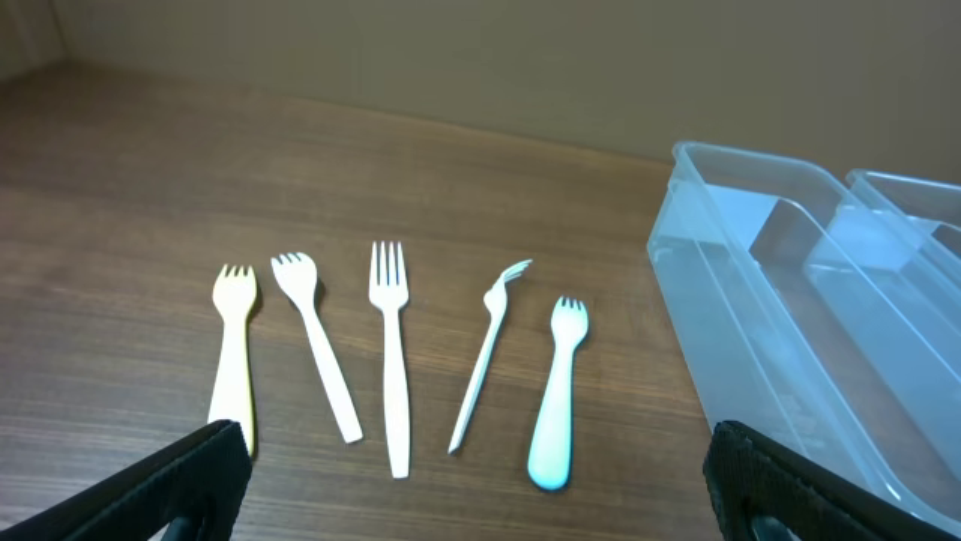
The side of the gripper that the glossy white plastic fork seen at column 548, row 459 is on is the right.
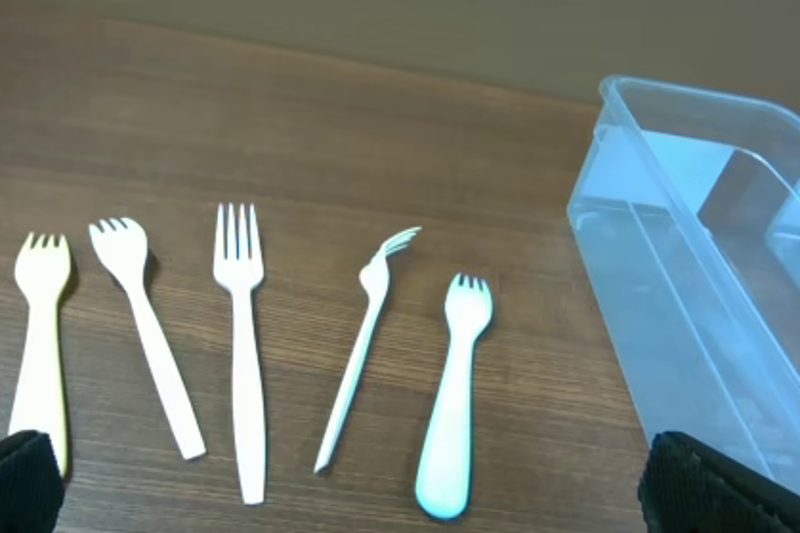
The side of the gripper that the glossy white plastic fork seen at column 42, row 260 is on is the left.
